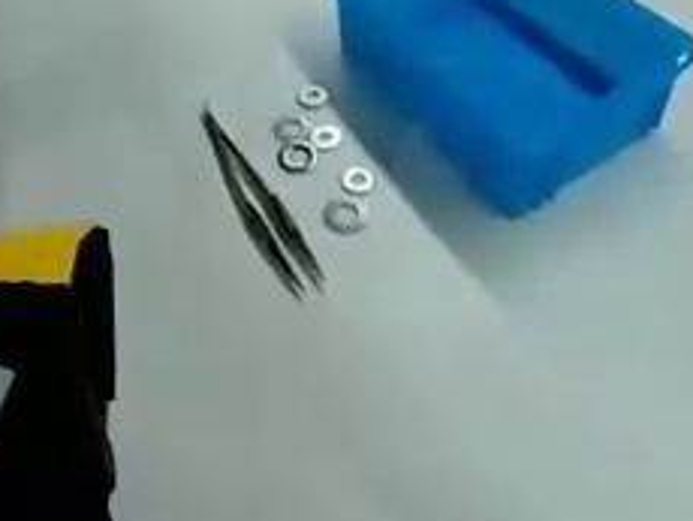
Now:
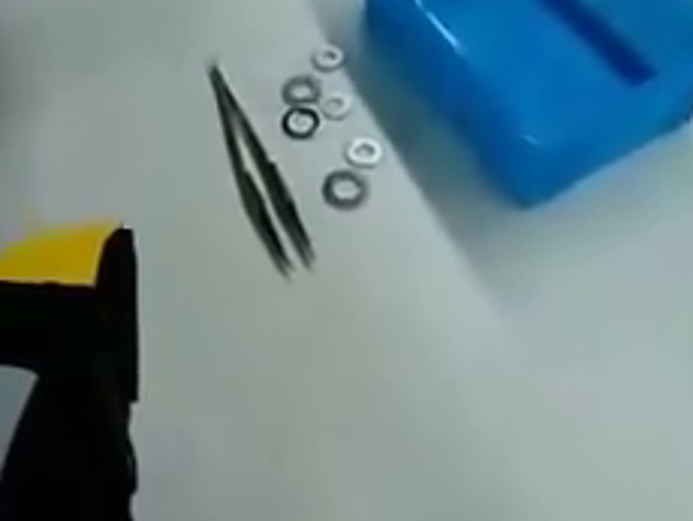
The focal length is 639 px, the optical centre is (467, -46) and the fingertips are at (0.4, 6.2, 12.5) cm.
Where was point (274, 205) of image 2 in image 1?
[280, 234]
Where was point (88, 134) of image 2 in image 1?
[89, 179]
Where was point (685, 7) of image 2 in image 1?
[644, 23]
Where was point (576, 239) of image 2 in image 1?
[564, 246]
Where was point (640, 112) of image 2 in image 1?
[610, 123]
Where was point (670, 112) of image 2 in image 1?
[638, 121]
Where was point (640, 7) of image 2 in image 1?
[601, 28]
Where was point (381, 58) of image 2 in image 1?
[364, 92]
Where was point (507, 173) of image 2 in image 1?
[494, 189]
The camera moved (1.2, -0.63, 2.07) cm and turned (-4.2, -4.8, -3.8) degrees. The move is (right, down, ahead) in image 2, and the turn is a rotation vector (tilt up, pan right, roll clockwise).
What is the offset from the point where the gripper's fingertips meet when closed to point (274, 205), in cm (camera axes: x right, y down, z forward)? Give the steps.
Match in image 1: (280, 234)
Lens distortion: too large to triangulate
Depth by eye ≈ 23.5 cm
Right of the camera ≈ -7.8 cm
Down from the camera ≈ 10.1 cm
From the fingertips = (right, down, depth) - fingertips = (-7.8, 10.1, 23.5) - (0.4, 6.2, 12.5) = (-8.2, 3.9, 11.0) cm
Between the fingers? no
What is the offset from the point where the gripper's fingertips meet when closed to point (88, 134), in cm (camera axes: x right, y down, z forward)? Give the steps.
Match in image 1: (89, 179)
Lens distortion: too large to triangulate
Depth by eye ≈ 24.8 cm
Right of the camera ≈ -17.4 cm
Down from the camera ≈ 8.3 cm
From the fingertips = (right, down, depth) - fingertips = (-17.4, 8.3, 24.8) - (0.4, 6.2, 12.5) = (-17.8, 2.1, 12.3) cm
Between the fingers? no
